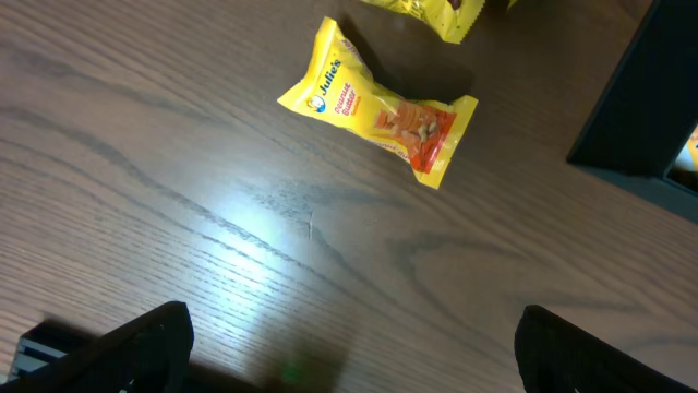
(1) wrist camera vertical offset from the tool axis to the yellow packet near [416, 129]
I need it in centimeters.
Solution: 1.2 centimetres up
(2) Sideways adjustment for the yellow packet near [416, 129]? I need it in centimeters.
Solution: 4.1 centimetres to the right
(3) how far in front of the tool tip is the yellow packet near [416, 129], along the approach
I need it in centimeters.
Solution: 14.8 centimetres
